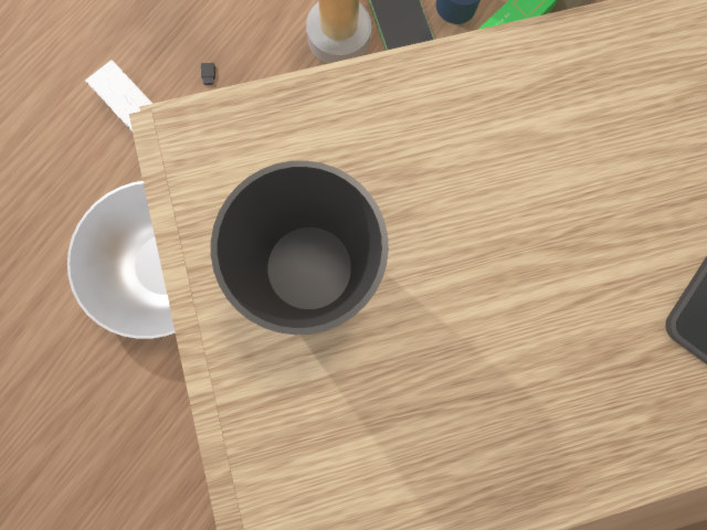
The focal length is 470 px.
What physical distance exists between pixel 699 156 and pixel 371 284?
0.25 meters

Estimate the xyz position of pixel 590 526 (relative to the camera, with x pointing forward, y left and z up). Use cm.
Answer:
(41.7, -21.2, -23.4)

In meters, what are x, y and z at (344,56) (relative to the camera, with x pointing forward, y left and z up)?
(0.635, 0.013, 0.284)

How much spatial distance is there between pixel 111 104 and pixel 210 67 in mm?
139

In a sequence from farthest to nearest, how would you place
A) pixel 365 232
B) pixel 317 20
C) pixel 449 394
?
1. pixel 317 20
2. pixel 449 394
3. pixel 365 232

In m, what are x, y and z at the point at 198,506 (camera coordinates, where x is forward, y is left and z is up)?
(0.570, 0.190, -0.295)

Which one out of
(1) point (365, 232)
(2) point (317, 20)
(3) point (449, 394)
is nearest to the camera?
(1) point (365, 232)

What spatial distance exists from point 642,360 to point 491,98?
0.626 ft

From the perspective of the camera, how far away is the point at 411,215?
29.5cm

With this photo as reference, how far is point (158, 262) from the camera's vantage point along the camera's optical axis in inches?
23.93

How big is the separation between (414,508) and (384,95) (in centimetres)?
25.5

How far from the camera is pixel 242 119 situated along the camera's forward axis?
301 mm

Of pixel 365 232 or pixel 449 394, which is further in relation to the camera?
pixel 449 394

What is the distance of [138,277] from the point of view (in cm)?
60.4

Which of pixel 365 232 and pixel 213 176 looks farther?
pixel 213 176

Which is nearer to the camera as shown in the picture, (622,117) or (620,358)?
(620,358)

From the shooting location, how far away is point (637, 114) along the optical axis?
0.31 meters

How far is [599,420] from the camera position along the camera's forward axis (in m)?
0.28

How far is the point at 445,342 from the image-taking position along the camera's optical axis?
0.932ft

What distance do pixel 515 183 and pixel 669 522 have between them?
1.172 feet

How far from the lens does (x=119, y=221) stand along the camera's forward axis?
0.59 metres

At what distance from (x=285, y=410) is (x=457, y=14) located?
61.2 centimetres

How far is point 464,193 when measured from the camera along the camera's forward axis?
0.30 m
